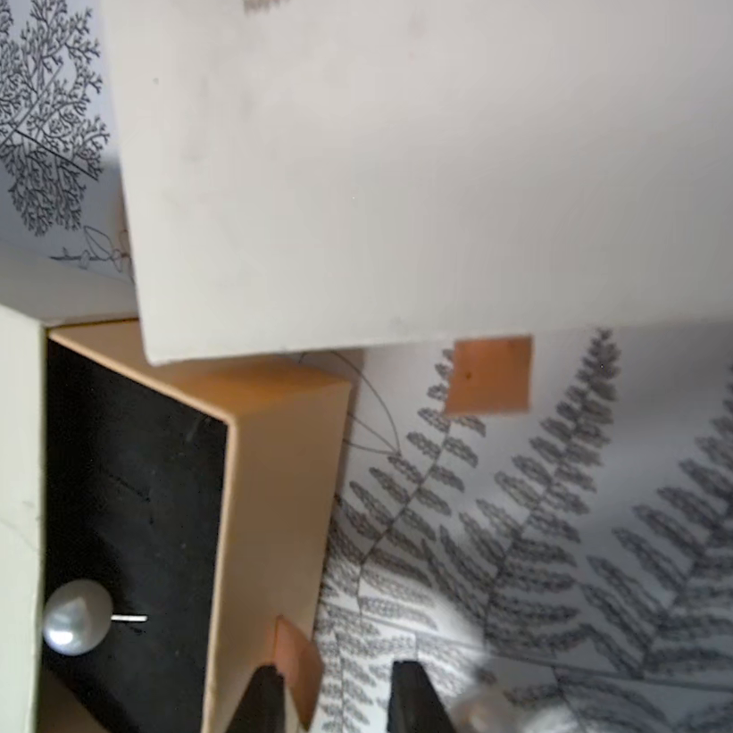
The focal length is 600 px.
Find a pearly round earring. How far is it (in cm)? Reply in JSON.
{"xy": [81, 616], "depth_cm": 12.0}
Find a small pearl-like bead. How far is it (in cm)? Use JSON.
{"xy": [486, 720], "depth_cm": 9.9}
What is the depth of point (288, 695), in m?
0.10
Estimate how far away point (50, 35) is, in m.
0.15
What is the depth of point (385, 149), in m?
0.06
